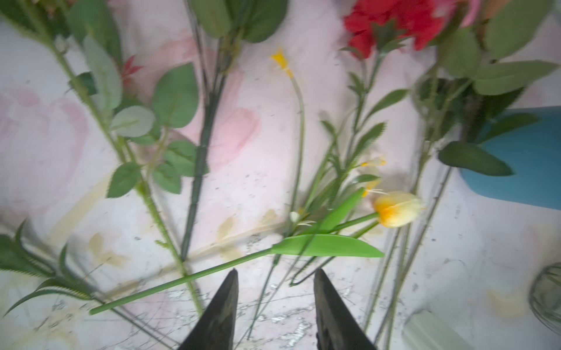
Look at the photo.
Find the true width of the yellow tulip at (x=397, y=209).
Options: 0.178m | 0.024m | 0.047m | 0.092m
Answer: 0.047m
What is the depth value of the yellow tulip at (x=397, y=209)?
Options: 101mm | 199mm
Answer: 199mm
